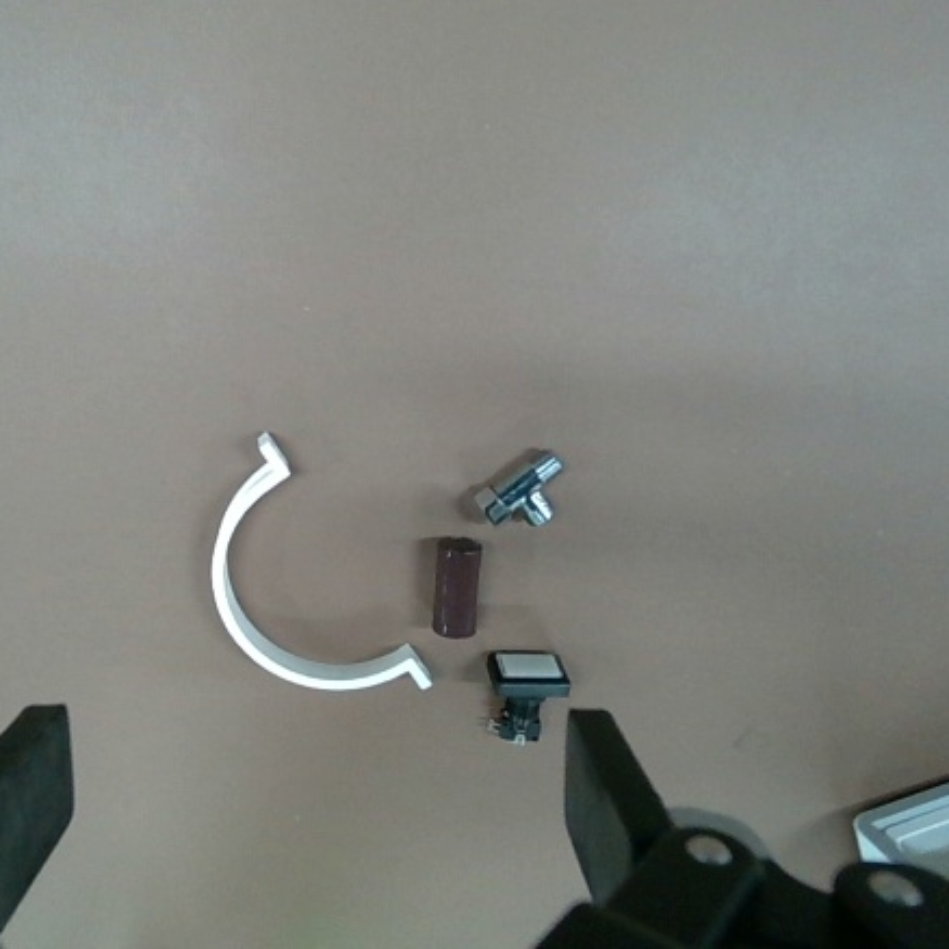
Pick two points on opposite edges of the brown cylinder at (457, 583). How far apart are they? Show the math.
Real span ≈ 6.6 cm
Endpoints: (457, 538), (457, 638)
Apparent span = 638 - 538 = 100 px
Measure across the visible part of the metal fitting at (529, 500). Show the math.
Real span ≈ 3.9 cm
Endpoints: (513, 473), (544, 523)
Apparent span = √((544 - 513)² + (523 - 473)²) = 59 px
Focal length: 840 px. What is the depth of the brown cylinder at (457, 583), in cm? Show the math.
Depth = focal length × real span / apparent span = 840 × 6.6 / 100 = 55.4 cm
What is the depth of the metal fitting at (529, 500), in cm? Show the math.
Depth = focal length × real span / apparent span = 840 × 3.9 / 59 = 55.5 cm
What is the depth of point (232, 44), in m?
0.487
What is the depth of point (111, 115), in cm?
49.0
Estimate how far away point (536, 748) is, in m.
0.600
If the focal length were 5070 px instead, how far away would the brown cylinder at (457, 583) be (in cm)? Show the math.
Depth = focal length × real span / apparent span = 5070 × 6.6 / 100 = 334.6 cm
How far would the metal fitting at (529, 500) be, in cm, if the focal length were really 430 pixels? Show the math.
Depth = focal length × real span / apparent span = 430 × 3.9 / 59 = 28.4 cm
